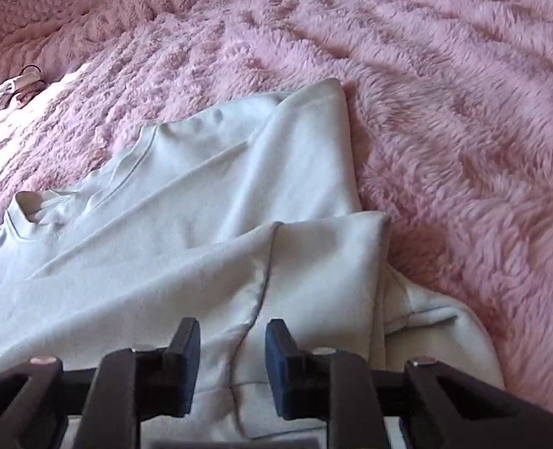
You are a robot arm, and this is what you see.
<question>If you measured from the camera, how much farther would the spot at x=124, y=137 be than the spot at x=394, y=151? Answer in inches. Leave out the unit.</question>
<answer>8.4</answer>
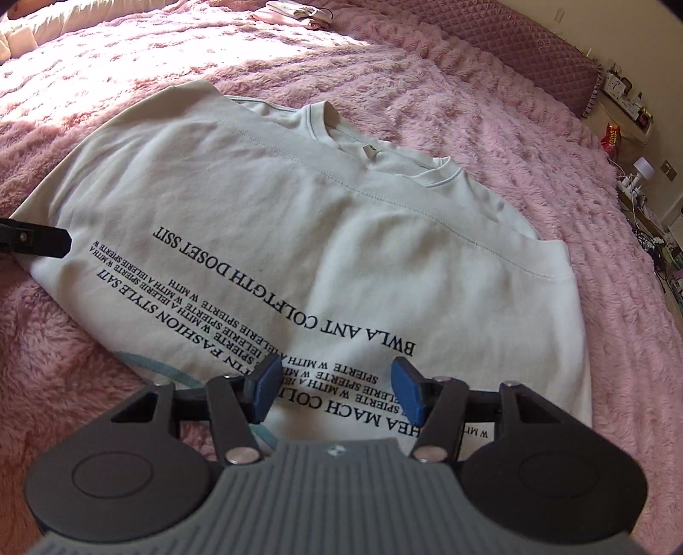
<question>If you measured from the camera, how much farther would the spot at x=461, y=39 be than the spot at x=342, y=417? Answer in inches. Leave out the unit.</question>
<answer>41.8</answer>
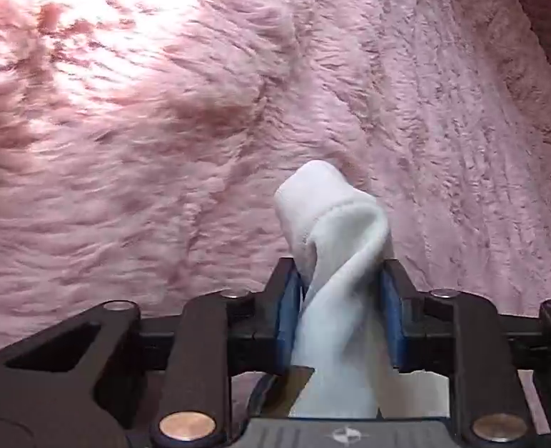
<question>If you measured from the camera, how much farther would the spot at x=111, y=107 be than the spot at x=220, y=403? Answer in inches. Leave out the unit.</question>
<answer>3.1</answer>
